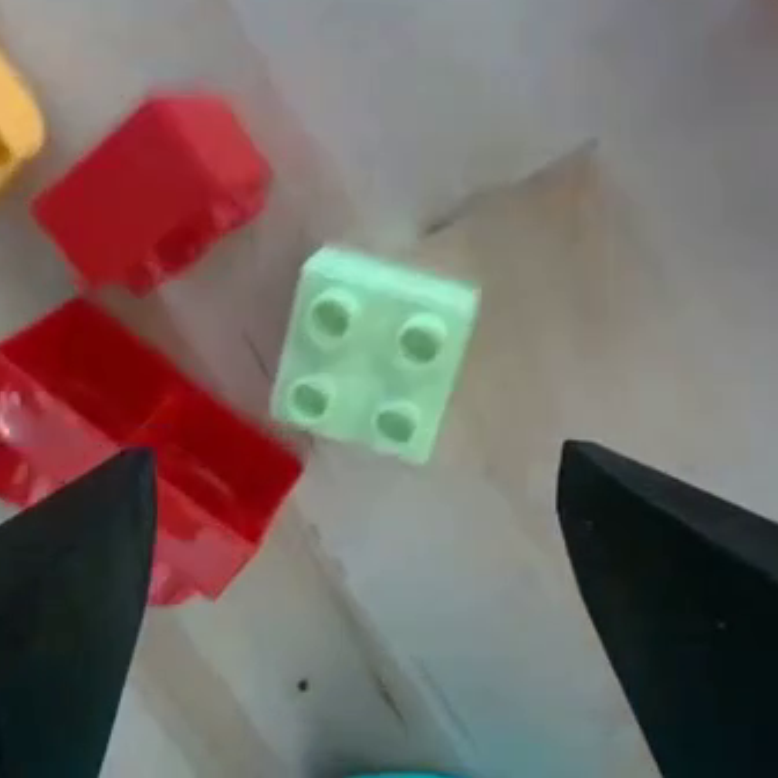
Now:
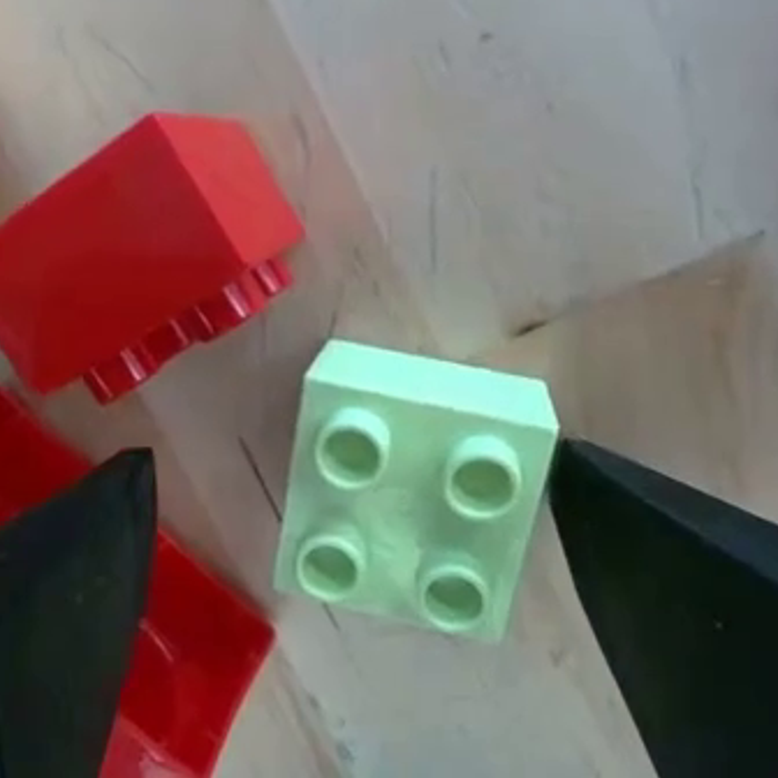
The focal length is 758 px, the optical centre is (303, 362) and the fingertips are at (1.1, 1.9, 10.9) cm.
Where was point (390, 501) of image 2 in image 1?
[354, 356]
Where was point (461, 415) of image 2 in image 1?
[408, 298]
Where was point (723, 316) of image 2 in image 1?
[577, 207]
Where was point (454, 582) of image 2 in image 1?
[395, 416]
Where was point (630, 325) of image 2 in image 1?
[511, 218]
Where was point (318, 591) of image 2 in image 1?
[301, 416]
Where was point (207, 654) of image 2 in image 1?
[232, 477]
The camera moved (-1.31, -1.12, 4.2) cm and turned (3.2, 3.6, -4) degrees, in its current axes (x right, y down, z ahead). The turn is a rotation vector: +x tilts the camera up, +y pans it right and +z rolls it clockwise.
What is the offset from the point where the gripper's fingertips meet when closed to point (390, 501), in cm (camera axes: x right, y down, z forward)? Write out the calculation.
Match in image 1: (354, 356)
Lens distortion: small
With the camera's turn undone = (354, 356) rotated by (-3.2, -3.6, 4) degrees = (305, 400)
Shift in y = 400 - 501 = -101 px
Pixels from centre = 400 - 362 = 38 px
Depth = (focal length * move down - pixels from centre * move ahead) / shift = (758 * (-1.12) - 38 * 4.2) / (-101) = (-848.96 - 159.6) / (-101) = -1008.56 / (-101) = 10.0 cm
Right of the camera = (x - centre x) * depth / focal length = (390 - 303) * 10.0 / 758 = 1.1 cm
Down from the camera = (y - centre y) * depth / focal length = (501 - 362) * 10.0 / 758 = 1.8 cm
Offset = (right, down, depth) - fingertips = (1.1, 1.8, 10.0) - (1.1, 1.9, 10.9) = (0.0, -0.1, -0.9) cm
Between the fingers? yes
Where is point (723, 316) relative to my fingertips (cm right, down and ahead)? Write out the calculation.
Match in image 1: (577, 207)
Lens distortion: small
With the camera's turn undone = (577, 207) rotated by (-3.2, -3.6, 4) degrees = (530, 271)
Shift in x = 530 - 723 = -193 px
Pixels from centre = 530 - 303 = 227 px
Depth = (focal length * move right - pixels from centre * move ahead) / shift = (758 * (-1.31) - 227 * 4.2) / (-193) = (-992.98 - 953.4) / (-193) = -1946.38 / (-193) = 10.1 cm
Right of the camera = (x - centre x) * depth / focal length = (723 - 303) * 10.1 / 758 = 5.6 cm
Down from the camera = (y - centre y) * depth / focal length = (316 - 362) * 10.1 / 758 = -0.6 cm
Offset = (right, down, depth) - fingertips = (5.6, -0.6, 10.1) - (1.1, 1.9, 10.9) = (4.5, -2.5, -0.8) cm
Between the fingers? no
